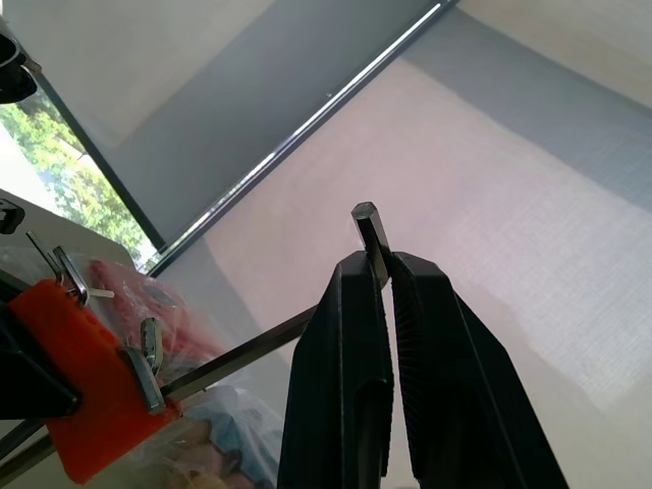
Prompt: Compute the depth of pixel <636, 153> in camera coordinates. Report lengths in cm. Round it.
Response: 60 centimetres

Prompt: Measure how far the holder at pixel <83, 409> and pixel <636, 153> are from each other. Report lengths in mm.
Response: 747 millimetres

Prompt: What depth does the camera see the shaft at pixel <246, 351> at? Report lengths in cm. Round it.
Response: 13 centimetres

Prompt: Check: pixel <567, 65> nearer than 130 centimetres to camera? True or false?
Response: true

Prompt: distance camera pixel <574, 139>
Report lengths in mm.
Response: 642 millimetres

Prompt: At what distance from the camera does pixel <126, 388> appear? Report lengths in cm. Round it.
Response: 13 centimetres

